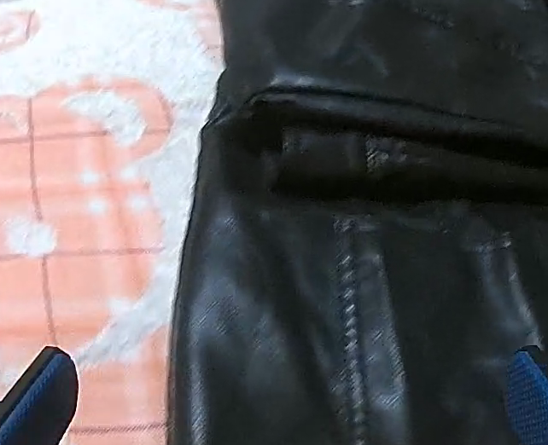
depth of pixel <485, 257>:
218 mm
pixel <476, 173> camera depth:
243 mm
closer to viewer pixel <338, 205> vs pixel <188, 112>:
pixel <338, 205>
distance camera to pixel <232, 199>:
214 mm
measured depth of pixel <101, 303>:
196 mm
